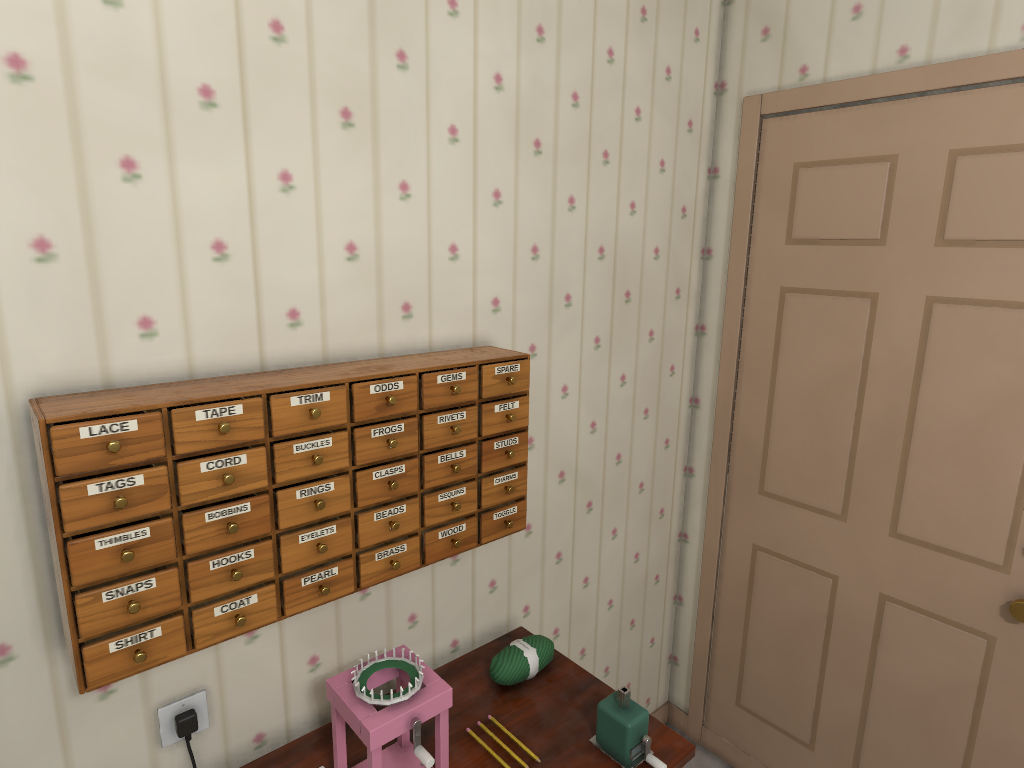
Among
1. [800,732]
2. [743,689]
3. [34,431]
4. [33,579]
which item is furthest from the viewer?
[743,689]

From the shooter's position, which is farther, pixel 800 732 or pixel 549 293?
pixel 800 732

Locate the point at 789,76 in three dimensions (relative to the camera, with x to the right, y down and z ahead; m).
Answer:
(0.786, -0.871, 1.791)

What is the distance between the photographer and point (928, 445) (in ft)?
5.368

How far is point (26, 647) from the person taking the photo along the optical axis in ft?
3.333

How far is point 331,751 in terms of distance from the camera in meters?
1.306

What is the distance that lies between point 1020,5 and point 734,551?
1618mm

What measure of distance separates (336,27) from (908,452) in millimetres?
1691

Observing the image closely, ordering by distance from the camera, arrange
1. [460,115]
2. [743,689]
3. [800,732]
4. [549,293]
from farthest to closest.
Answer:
1. [743,689]
2. [800,732]
3. [549,293]
4. [460,115]

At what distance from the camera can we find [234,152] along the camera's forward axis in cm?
108.9

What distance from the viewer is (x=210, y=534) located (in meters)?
1.017

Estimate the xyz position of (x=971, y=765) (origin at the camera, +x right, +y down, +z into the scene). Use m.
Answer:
(1.208, 1.003, 1.661)

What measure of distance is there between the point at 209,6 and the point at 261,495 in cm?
80.5

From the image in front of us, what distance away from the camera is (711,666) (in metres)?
2.248

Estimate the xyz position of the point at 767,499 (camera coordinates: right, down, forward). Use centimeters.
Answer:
(80.9, 36.6, 200.2)

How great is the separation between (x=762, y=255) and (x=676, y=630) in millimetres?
1388

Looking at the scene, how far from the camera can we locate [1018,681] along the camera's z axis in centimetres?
155.9

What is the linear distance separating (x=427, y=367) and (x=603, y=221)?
754 mm

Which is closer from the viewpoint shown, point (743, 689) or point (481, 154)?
point (481, 154)

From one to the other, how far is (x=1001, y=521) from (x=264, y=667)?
5.688 feet

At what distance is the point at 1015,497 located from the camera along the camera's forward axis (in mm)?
1512

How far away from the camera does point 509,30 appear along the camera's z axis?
141.7 cm

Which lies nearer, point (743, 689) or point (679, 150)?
point (679, 150)
